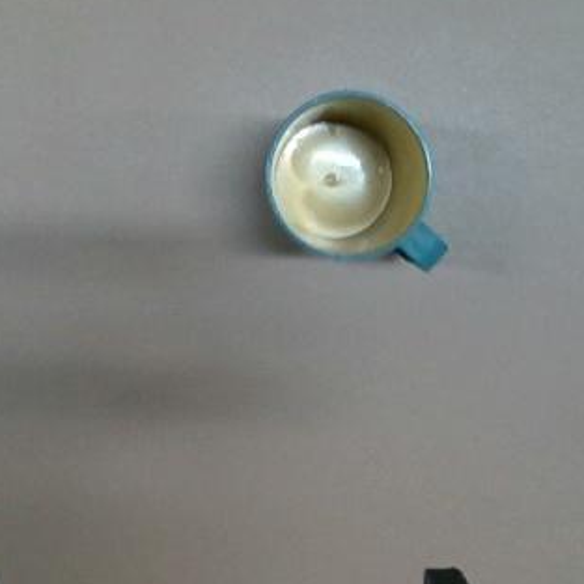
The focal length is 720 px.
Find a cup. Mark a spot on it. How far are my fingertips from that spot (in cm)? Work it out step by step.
Where the fingertips would meet: pixel (214, 581), depth ≈ 16.4 cm
Cup: pixel (351, 161), depth ≈ 44.1 cm
Forward = object depth - fingertip depth = 44.1 - 16.4 = 27.7 cm
Right of the fingertips ≈ 6.6 cm
Down from the fingertips ≈ -15.6 cm
Distance = √(forward² + right² + down²) = √(27.7² + 6.6² + (-15.6)²) = 32.5 cm
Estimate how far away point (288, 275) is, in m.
0.46
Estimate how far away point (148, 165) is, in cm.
44.6
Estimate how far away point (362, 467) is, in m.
0.48
